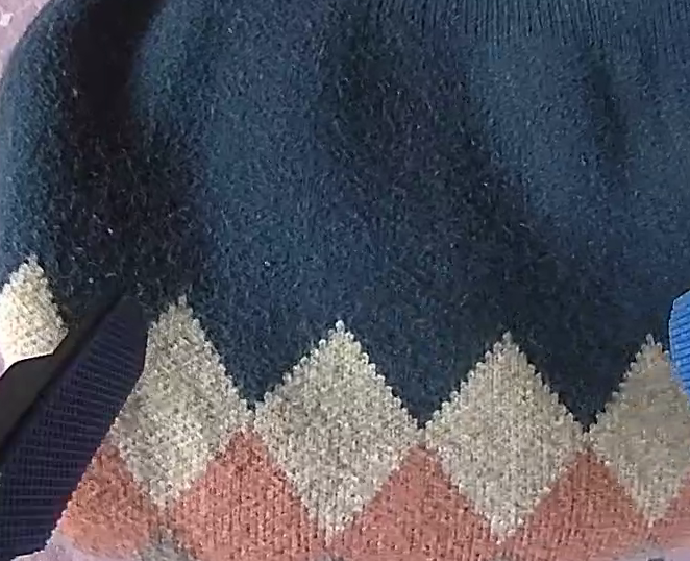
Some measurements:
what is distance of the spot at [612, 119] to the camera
20.3 cm
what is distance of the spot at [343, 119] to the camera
19.5 cm
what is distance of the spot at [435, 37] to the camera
21.4 cm
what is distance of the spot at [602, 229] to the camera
18.9 cm
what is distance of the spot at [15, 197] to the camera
16.8 cm
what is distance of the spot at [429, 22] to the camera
21.6 cm
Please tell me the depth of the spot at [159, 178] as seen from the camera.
18.6 cm
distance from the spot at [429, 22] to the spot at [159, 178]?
11.0 cm
